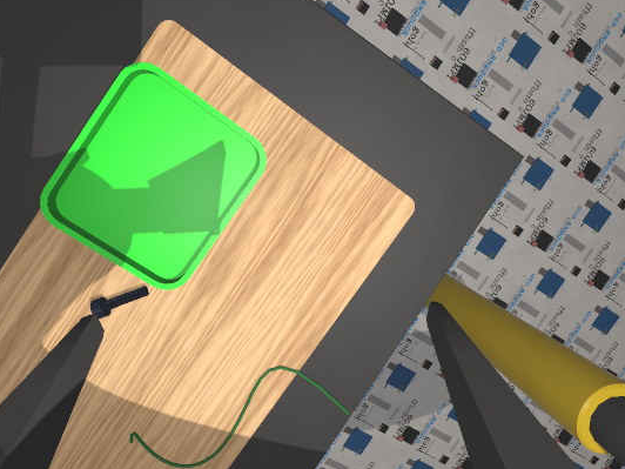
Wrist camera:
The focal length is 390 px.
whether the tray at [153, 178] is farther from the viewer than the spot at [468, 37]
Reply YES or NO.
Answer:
NO.
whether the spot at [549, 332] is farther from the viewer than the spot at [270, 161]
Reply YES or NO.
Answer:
YES.
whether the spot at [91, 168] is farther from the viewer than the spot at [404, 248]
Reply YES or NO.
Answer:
NO.
